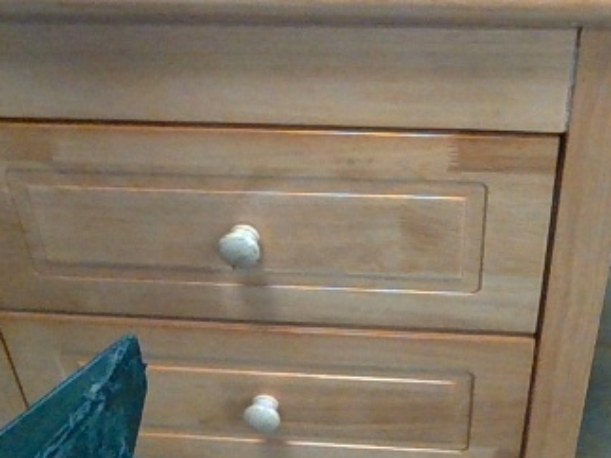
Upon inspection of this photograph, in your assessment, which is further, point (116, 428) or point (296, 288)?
point (296, 288)

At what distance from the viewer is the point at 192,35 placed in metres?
0.400

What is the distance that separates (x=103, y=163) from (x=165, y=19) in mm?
108

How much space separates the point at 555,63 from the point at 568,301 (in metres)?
0.163

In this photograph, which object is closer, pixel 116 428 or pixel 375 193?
pixel 116 428

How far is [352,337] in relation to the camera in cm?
51.1

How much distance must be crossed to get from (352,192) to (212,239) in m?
0.097

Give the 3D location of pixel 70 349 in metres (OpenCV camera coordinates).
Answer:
(-0.166, 0.085, 0.561)

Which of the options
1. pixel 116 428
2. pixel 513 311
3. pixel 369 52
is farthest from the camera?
pixel 513 311

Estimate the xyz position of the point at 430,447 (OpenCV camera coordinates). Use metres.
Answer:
(0.094, 0.164, 0.568)

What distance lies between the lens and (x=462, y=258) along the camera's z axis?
0.460 m

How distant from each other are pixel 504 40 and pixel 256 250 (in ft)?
0.625

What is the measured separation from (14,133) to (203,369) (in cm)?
20.8

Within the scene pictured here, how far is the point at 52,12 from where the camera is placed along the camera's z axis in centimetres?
39.6

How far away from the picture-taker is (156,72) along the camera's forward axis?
16.45 inches

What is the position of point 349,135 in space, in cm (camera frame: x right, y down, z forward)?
(2.5, -5.3, 42.2)

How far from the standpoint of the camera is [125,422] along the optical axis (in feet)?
0.315

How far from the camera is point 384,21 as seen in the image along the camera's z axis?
1.220 feet

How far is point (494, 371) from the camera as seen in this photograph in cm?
51.1

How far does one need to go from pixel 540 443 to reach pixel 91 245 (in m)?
0.344

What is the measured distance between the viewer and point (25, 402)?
1.986ft

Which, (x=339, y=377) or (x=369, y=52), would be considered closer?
(x=369, y=52)

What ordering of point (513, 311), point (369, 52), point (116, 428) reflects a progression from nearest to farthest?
point (116, 428) → point (369, 52) → point (513, 311)
